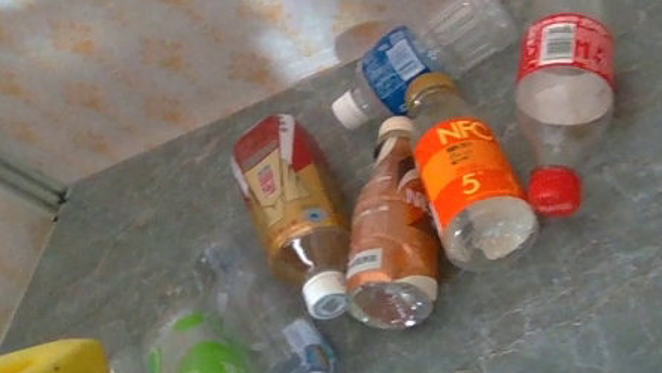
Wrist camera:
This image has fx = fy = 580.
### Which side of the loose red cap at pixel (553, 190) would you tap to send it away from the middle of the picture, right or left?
left

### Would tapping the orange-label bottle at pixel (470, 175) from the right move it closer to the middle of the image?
yes

